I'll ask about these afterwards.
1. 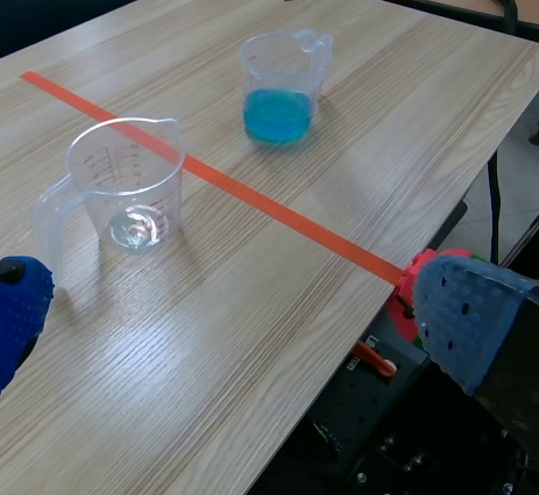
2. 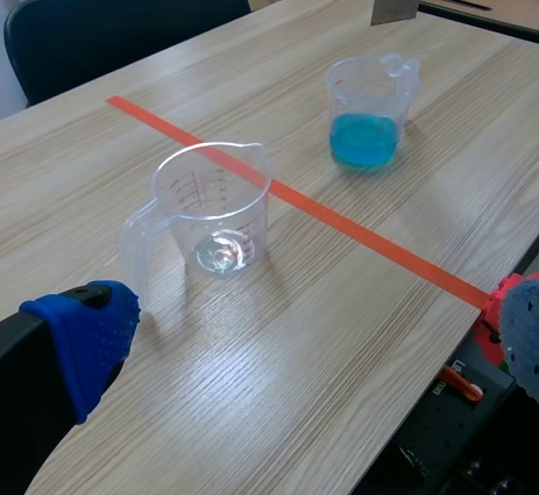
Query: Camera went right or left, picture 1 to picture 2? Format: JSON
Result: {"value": "left"}
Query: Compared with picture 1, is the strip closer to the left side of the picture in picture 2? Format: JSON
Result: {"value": "no"}
